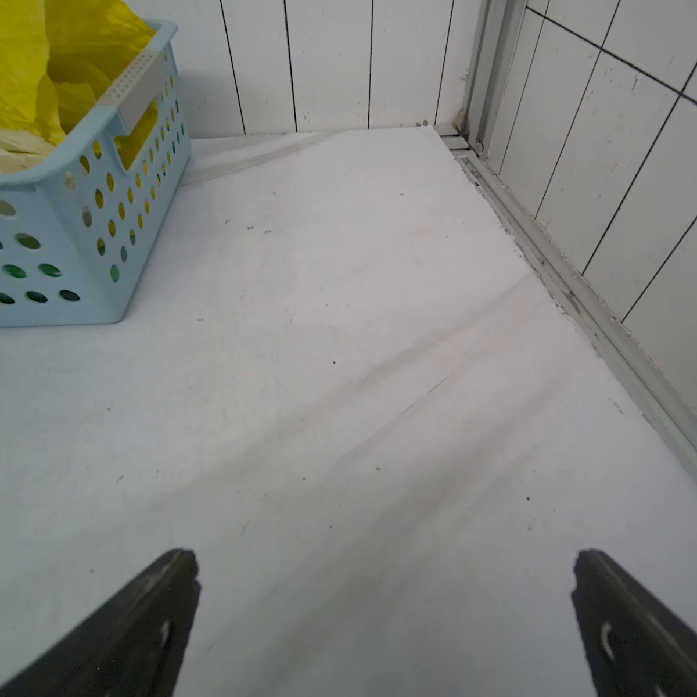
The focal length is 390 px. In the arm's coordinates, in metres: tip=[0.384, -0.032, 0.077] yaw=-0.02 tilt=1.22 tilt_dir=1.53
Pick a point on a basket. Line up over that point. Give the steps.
Basket: pixel (27, 248)
Spot straight below the gripper: (378, 626)
Offset right in the picture ≈ -0.158 m
Offset up in the picture ≈ 0.118 m
Picture right, in the arm's axes = (cos(yaw), sin(yaw)) = (cos(-0.02), sin(-0.02)) = (1.000, -0.020)
Picture up, in the arm's axes = (-sin(yaw), cos(yaw)) = (0.020, 1.000)
Move = offset right · picture right + offset up · picture up = -0.158 · (1.000, -0.020) + 0.118 · (0.020, 1.000) = (-0.156, 0.121) m
Goal = tip + move = (0.384, -0.032) + (-0.156, 0.121) = (0.228, 0.089) m
Distance to move = √((-0.156)² + 0.121²) = 0.197 m
Lined up to begin with (within 0.02 m)? 0.197 ≥ 0.02, so no
